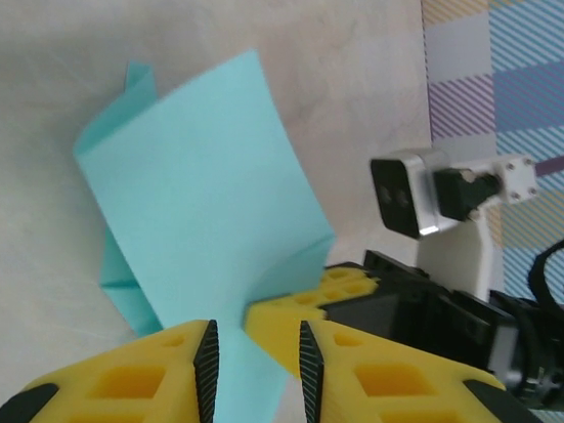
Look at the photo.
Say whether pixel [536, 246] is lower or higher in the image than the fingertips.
higher
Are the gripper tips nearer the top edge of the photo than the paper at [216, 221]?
no
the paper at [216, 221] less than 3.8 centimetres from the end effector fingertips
no
